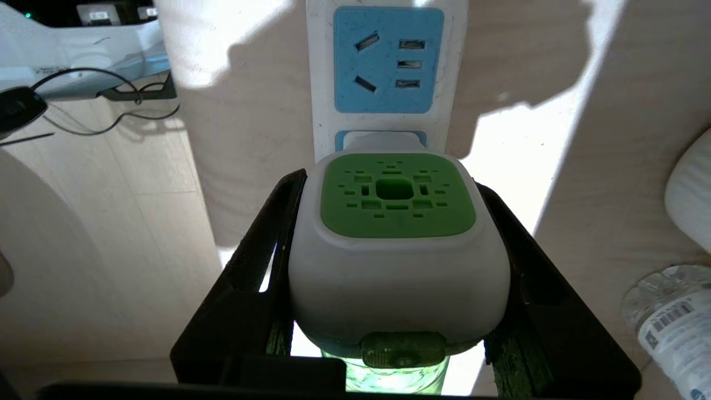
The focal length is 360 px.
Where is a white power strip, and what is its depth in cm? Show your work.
Location: (334, 121)
Endpoints: (310, 80), (456, 80)
Apparent span = 456 - 310 = 146 px
Actual span ≈ 5.1 cm
Distance = focal length * actual span / apparent span = 360 * 5.1 / 146 = 12.6 cm
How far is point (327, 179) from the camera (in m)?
0.091
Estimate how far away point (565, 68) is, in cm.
16.9
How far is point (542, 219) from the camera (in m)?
0.219
